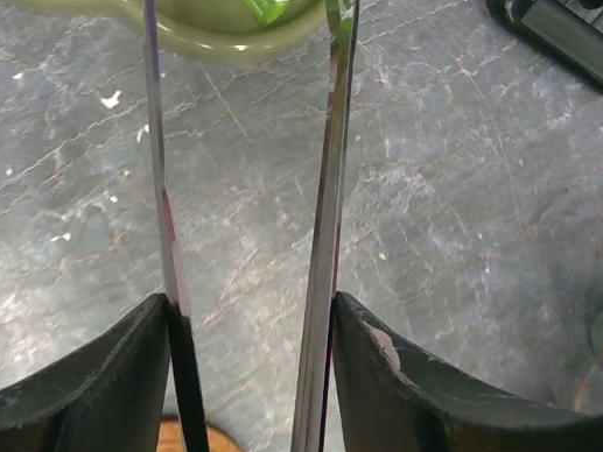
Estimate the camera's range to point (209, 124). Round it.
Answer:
28 centimeters.
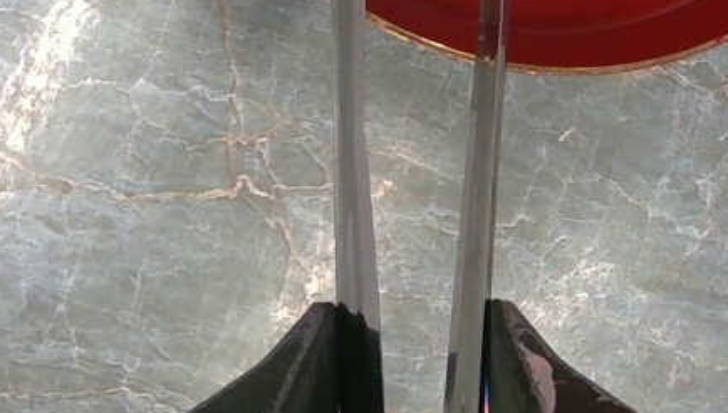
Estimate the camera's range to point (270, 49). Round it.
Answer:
24 centimeters.
